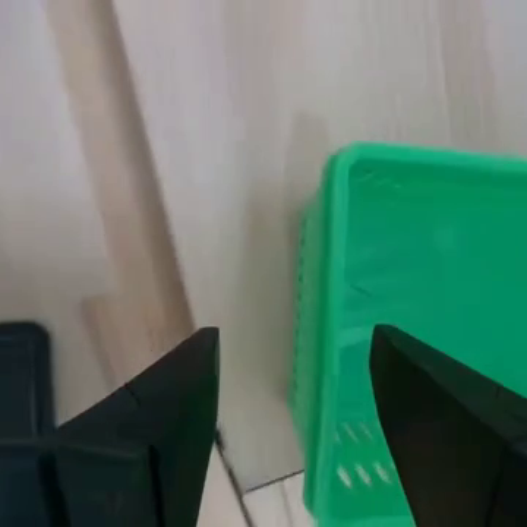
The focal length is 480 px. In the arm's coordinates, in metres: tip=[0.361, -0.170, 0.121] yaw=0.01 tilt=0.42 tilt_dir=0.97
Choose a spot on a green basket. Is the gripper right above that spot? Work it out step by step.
Green basket: pixel (480, 306)
Where the gripper would land: (222, 308)
Offset right in the picture ~ 0.122 m
Offset up in the picture ~ -0.002 m
Picture right, in the arm's axes = (cos(yaw), sin(yaw)) = (cos(0.01), sin(0.01)) = (1.000, 0.010)
Picture up, in the arm's axes = (-sin(yaw), cos(yaw)) = (-0.010, 1.000)
Move = offset right * picture right + offset up * picture up = 0.122 * (1.000, 0.010) + (-0.002) * (-0.010, 1.000) = (0.122, -0.001) m
New position = tip + move = (0.361, -0.170) + (0.122, -0.001) = (0.483, -0.171) m
Length of the move = sqrt(0.122**2 + (-0.001)**2) = 0.122 m
Lined up (within 0.02 m)? 0.122 >= 0.02, so no
